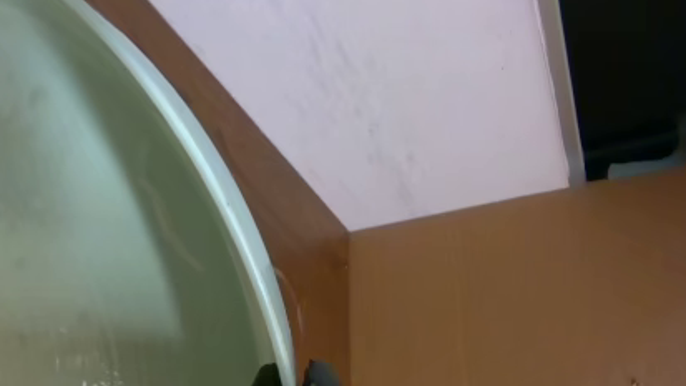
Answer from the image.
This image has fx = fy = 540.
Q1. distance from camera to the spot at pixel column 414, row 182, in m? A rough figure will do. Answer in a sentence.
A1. In this image, the depth of the spot at pixel column 414, row 182 is roughly 0.84 metres.

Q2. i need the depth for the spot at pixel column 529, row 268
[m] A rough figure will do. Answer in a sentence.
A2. The depth of the spot at pixel column 529, row 268 is 0.82 metres.

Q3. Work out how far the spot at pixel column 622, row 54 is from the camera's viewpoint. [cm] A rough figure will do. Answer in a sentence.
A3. In camera coordinates, the spot at pixel column 622, row 54 has a depth of 67 centimetres.

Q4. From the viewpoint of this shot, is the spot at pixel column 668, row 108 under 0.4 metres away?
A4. no

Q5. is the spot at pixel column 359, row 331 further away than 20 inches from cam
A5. yes

